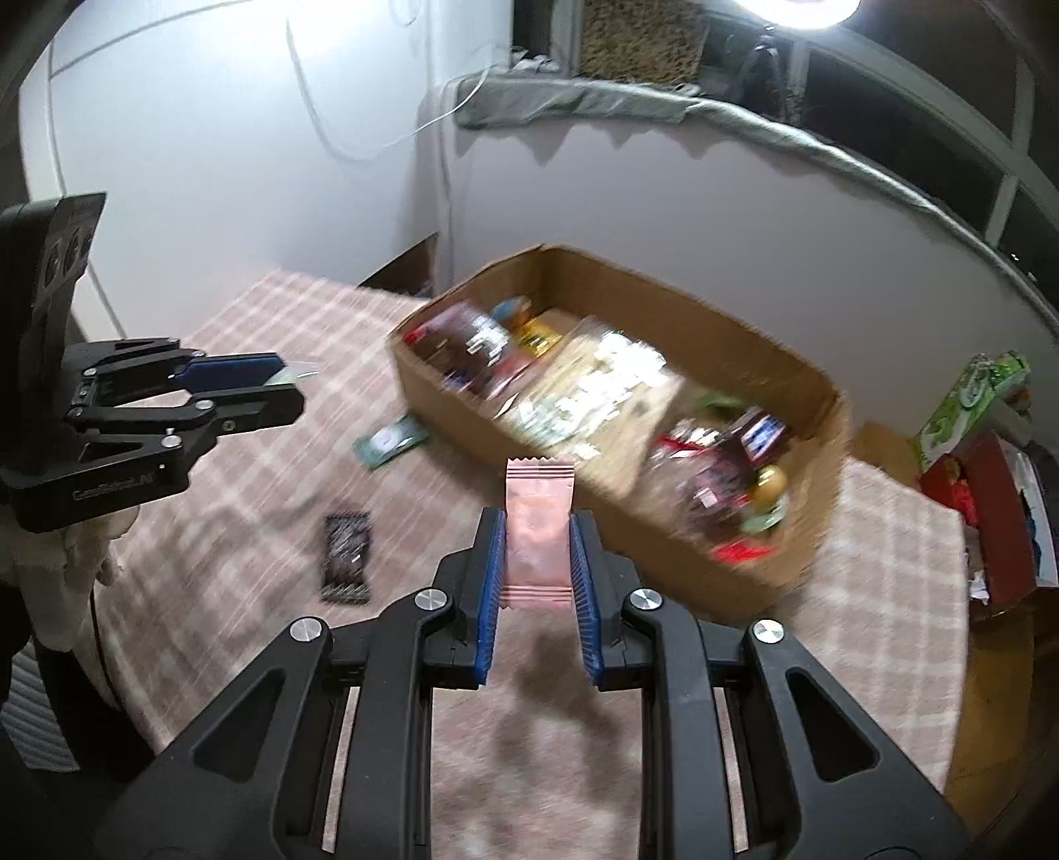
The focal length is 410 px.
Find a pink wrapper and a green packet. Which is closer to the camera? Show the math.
Pink wrapper: at (537, 530), depth ≈ 11.9 cm
Green packet: at (389, 440), depth ≈ 25.4 cm
Compare the depths: 11.9 < 25.4
Closer to the camera: pink wrapper
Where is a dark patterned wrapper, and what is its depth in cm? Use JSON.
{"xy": [345, 559], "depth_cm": 19.5}
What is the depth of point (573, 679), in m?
0.166
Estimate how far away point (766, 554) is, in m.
0.171
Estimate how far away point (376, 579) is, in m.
0.197
